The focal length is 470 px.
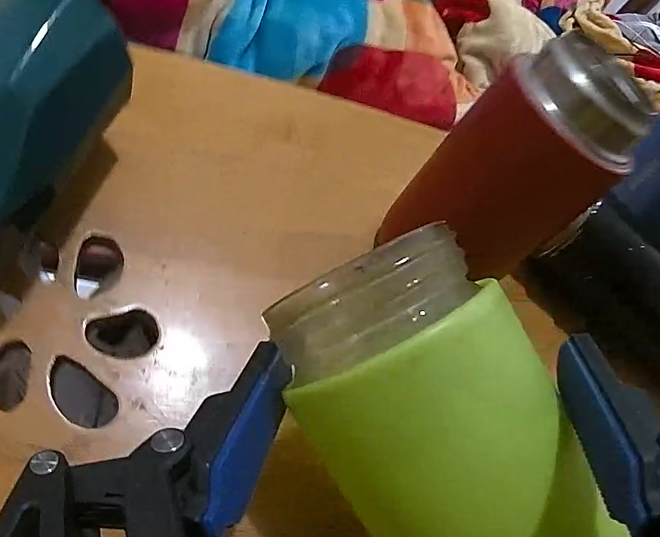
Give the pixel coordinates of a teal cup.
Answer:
[4,124]

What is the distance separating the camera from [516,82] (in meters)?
0.13

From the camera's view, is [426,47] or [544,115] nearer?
[544,115]

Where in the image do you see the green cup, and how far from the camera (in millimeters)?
[464, 464], 90 millimeters

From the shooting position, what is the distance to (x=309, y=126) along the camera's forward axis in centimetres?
24.5

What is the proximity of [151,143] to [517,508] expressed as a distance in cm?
19.7

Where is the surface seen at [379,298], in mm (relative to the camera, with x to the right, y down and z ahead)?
(11, 7, 104)

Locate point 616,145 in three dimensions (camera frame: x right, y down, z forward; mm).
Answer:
(91, -39, 125)

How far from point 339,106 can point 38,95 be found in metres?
0.18

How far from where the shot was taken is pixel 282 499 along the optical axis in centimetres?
14.4

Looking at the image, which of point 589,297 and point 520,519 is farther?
point 589,297

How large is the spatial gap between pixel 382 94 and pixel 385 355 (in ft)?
1.31

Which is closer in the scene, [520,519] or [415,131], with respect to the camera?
[520,519]

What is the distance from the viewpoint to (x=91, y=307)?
15.2cm

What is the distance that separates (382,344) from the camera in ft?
0.33

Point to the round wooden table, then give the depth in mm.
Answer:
(245, 162), 214 mm

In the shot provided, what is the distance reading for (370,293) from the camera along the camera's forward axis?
0.342ft

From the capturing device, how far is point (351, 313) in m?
0.10

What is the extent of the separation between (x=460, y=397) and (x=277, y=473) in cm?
8.6

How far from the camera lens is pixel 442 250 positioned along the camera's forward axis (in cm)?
10.7
